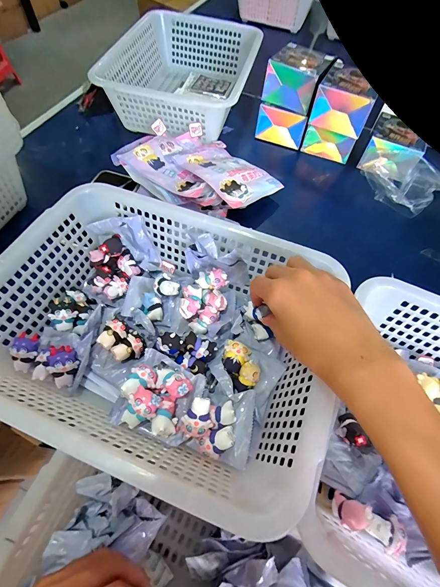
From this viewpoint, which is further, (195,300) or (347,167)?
(347,167)

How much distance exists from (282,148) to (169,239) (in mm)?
413

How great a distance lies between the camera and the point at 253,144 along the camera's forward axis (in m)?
0.652

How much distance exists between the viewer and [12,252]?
0.302 meters

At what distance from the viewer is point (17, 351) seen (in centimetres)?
30.3

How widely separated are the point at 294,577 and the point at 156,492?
7.53 inches

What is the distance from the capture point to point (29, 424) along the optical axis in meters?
0.223

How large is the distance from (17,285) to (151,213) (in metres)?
0.167

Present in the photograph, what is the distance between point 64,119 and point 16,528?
0.725 metres

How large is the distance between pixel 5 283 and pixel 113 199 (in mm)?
152

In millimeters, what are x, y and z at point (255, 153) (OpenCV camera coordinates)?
(79, -312, 641)

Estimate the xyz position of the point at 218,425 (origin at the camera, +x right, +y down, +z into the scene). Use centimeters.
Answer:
(-0.1, 13.3, 28.8)

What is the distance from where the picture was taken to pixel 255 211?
19.70 inches

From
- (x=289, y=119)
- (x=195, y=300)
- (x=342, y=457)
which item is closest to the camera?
(x=342, y=457)

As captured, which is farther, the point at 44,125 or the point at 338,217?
the point at 44,125

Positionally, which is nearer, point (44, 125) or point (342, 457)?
point (342, 457)

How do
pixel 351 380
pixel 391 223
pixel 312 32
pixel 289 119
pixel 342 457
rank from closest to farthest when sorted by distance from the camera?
pixel 351 380 < pixel 342 457 < pixel 391 223 < pixel 289 119 < pixel 312 32

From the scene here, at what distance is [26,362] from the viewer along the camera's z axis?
1.008 ft

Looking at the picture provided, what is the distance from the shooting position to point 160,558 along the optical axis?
33.4 cm

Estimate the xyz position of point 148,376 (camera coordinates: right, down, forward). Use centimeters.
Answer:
(-7.2, 8.4, 29.0)

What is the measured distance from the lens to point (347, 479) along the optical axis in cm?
28.7

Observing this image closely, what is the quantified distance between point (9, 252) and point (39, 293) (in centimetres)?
5.4

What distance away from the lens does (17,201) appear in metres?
0.443
